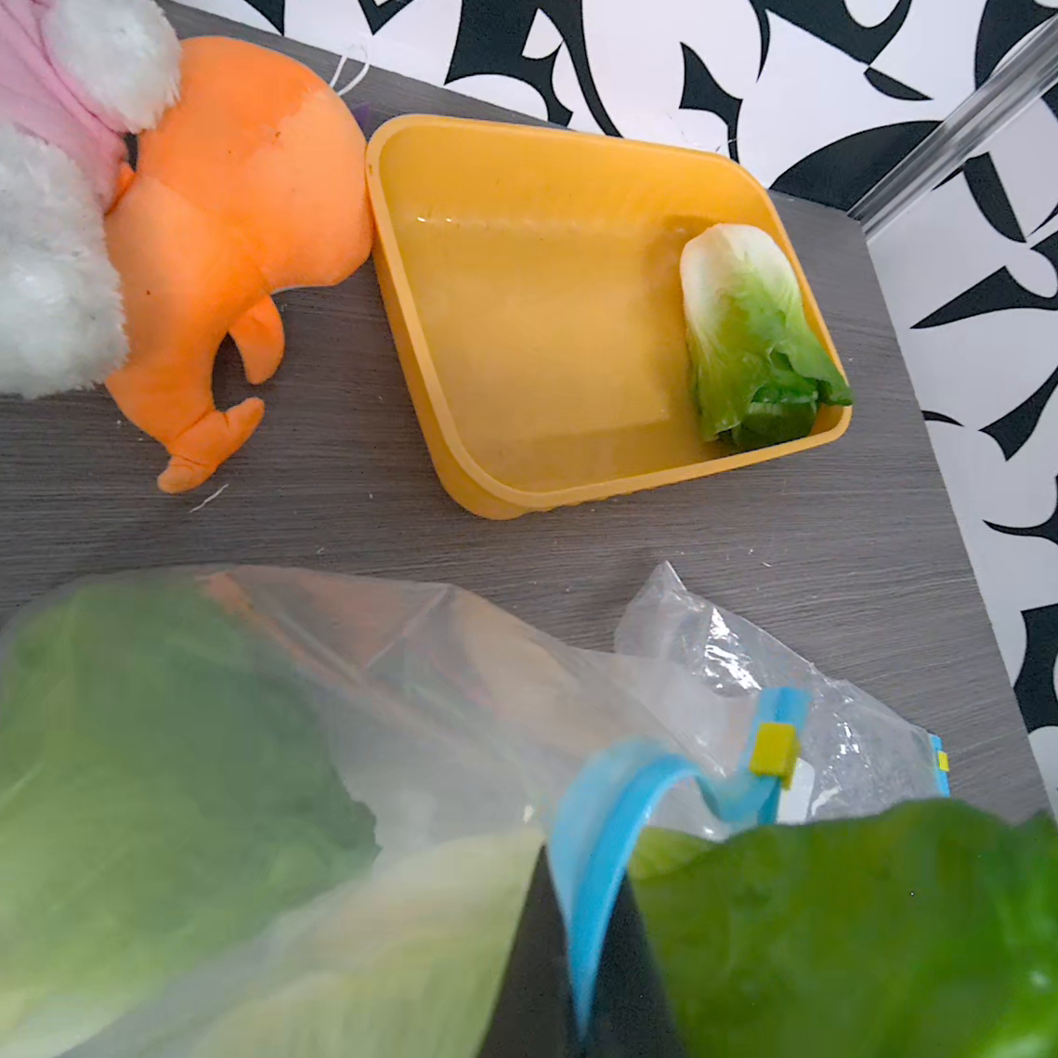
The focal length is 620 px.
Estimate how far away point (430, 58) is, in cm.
49.2
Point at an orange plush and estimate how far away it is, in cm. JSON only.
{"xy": [240, 212], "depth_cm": 30.4}
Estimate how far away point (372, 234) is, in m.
0.36
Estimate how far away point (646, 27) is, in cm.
51.0
